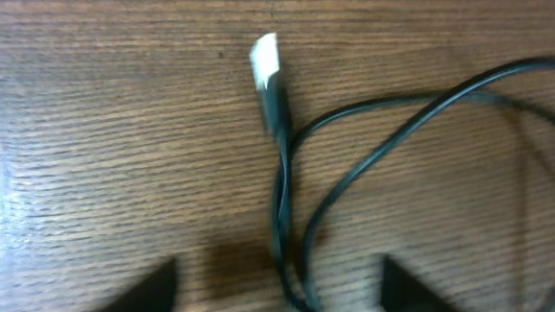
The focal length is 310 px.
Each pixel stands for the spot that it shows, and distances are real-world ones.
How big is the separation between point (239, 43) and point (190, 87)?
0.025 m

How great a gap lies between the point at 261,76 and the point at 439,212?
0.091 metres

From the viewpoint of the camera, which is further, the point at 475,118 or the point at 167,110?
the point at 475,118

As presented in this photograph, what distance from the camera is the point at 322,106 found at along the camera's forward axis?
12.1 centimetres

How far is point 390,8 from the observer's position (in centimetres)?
12.8

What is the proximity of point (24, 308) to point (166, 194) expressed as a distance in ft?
0.184

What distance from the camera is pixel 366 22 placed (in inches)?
4.96

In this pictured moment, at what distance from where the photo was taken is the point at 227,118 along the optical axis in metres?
0.115

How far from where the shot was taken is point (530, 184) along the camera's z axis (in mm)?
136

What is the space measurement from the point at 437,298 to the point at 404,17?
11.1cm

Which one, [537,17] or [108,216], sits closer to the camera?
[108,216]

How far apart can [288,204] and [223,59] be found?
0.194ft

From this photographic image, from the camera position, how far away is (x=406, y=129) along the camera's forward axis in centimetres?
12.6

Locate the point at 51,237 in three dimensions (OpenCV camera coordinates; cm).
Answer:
(-7.5, 2.7, 10.4)

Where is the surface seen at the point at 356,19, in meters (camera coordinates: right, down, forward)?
(0.032, -0.056, 0.125)

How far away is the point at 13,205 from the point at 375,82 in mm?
136

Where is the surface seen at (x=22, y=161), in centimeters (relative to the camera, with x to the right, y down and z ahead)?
(-8.4, 0.2, 10.3)

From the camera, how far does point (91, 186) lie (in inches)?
4.19

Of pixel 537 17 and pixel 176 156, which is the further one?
pixel 537 17

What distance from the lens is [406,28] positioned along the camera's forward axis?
5.08 inches

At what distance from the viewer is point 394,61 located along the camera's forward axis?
0.127 m
